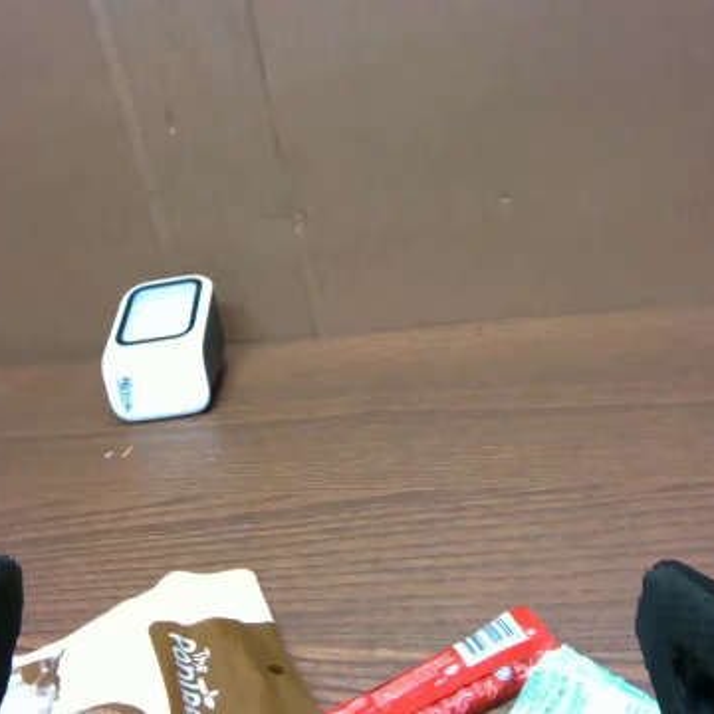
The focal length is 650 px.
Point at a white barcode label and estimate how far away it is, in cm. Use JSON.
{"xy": [500, 635], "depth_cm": 29.0}
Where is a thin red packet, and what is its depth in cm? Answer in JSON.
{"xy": [469, 677], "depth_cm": 27.3}
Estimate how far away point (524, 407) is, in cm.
47.5
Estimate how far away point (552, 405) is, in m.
0.472
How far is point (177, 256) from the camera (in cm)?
66.2
